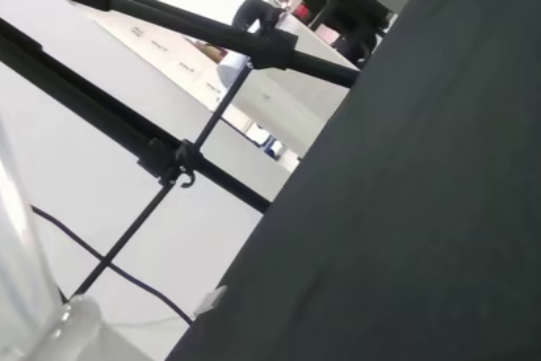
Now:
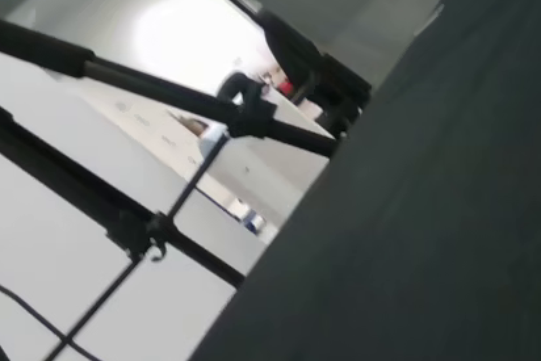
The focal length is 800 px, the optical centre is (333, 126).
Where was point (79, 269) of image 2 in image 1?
[105, 191]
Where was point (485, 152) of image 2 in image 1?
[498, 88]
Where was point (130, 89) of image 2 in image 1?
[156, 21]
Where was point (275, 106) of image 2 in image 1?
[296, 37]
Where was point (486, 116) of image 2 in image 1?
[500, 52]
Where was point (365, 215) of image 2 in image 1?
[386, 145]
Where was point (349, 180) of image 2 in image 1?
[370, 110]
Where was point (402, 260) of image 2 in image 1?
[421, 187]
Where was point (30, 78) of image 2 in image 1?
[49, 3]
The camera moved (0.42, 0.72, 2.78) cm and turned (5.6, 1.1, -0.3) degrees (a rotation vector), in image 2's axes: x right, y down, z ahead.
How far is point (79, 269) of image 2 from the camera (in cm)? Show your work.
In image 1: (105, 191)
Lens distortion: small
With the camera's turn undone = (105, 191) rotated by (-5.6, -1.1, 0.3) degrees = (85, 270)
Disparity in x = 85 − 79 = 6 px, too small to triangulate
Estimated depth ≈ 210.9 cm
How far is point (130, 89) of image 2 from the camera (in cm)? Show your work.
In image 1: (156, 21)
Lens distortion: small
With the camera's turn undone = (156, 21) rotated by (-5.6, -1.1, 0.3) degrees = (142, 99)
Disparity in x = 142 − 130 = 12 px
Pixels from centre = 142 − 333 = -191 px
Depth = (focal length × move right − pixels from centre × move ahead) ÷ disparity = (800 × 0.42 − (-191) × 2.78) ÷ 12 = (336 − (-530.98)) ÷ 12 = 866.98 ÷ 12 = 72.2 cm
